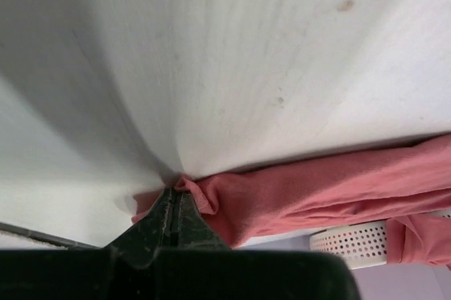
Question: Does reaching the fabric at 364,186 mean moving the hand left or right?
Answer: Right

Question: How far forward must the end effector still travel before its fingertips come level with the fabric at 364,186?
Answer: 0.9 centimeters

